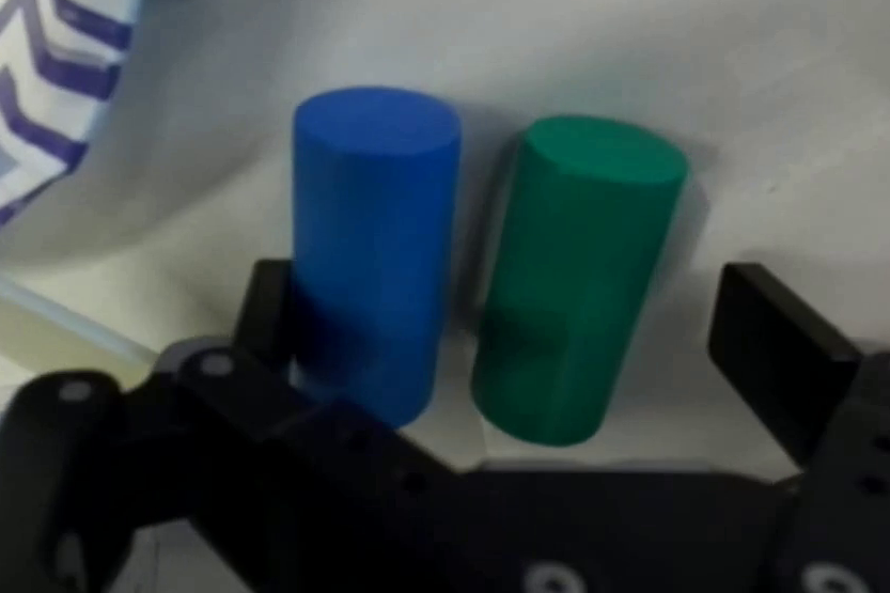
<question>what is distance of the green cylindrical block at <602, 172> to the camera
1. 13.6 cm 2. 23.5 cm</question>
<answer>1.</answer>
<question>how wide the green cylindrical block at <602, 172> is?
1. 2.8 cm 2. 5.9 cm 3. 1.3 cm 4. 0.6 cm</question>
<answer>1.</answer>
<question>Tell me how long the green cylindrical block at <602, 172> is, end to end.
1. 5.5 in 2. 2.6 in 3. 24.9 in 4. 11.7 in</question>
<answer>2.</answer>
